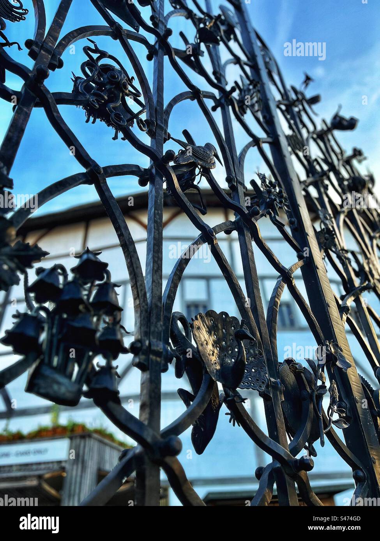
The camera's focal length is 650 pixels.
Q: what depth is the metal bird sculpture near column 195, row 381 at
A: 810 mm
Q: How far is the metal bell ornament near column 106, row 297 from me, looking through this camera?
A: 678 mm
Q: What distance separates the metal flower sculpture near column 107, row 91 from the camera?
A: 897 mm
